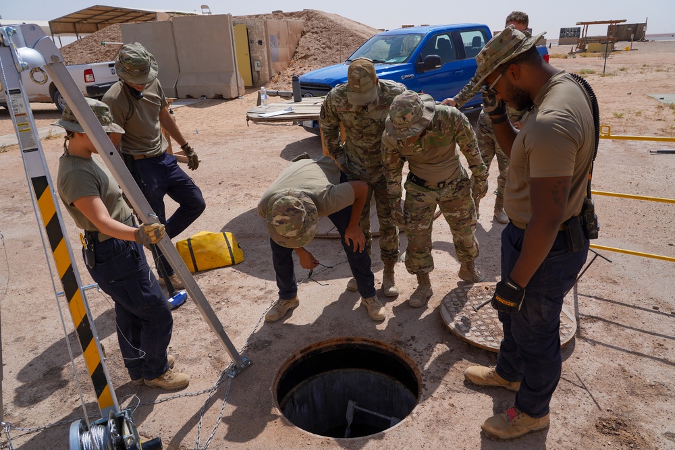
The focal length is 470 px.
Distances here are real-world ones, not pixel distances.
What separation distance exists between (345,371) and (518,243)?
79.1 inches

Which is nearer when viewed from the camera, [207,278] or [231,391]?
[231,391]

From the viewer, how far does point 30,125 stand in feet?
6.31

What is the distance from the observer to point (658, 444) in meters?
2.53

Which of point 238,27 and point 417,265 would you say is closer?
point 417,265

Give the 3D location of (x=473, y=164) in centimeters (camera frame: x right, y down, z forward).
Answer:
(108, -48, 371)

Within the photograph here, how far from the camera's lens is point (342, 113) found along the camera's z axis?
3893 millimetres

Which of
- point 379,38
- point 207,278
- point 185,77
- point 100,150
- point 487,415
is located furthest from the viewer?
point 185,77

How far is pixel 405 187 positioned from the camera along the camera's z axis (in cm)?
373

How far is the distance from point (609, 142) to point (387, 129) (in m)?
6.55

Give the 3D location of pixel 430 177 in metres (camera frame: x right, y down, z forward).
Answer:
(0.72, -0.37, 3.62)

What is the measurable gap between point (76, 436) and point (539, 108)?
2470 millimetres

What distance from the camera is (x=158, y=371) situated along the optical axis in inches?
123

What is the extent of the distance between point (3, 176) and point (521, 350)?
29.1 feet

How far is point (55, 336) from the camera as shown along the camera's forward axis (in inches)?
152

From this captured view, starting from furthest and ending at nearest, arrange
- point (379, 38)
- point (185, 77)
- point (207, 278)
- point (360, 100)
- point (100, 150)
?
1. point (185, 77)
2. point (379, 38)
3. point (207, 278)
4. point (360, 100)
5. point (100, 150)

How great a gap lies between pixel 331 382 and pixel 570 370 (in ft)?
5.92

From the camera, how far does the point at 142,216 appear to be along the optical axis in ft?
8.22

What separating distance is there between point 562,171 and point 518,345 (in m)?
1.06

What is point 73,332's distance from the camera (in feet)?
13.0

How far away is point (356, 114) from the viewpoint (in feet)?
12.6

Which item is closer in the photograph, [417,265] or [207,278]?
[417,265]

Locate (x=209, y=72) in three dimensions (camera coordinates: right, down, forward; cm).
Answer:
(-411, -491, 1502)
